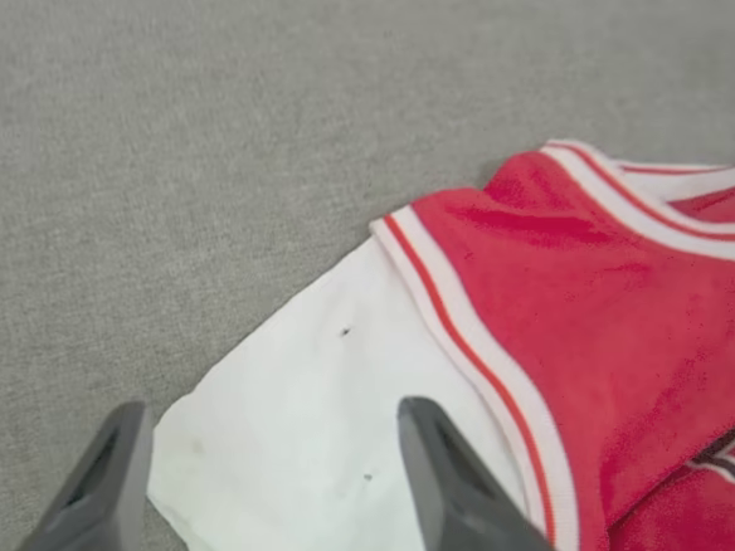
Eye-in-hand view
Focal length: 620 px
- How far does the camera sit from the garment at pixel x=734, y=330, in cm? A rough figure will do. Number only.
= 22
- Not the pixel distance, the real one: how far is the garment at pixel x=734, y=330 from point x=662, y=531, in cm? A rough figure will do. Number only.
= 8
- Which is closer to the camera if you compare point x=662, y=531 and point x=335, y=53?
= point x=662, y=531
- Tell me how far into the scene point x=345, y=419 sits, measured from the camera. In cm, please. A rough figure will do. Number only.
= 20
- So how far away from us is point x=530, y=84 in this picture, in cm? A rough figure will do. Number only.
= 28
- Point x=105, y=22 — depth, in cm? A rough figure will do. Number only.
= 26
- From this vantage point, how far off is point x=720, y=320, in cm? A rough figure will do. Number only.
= 22
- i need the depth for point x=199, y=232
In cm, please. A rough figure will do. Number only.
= 23
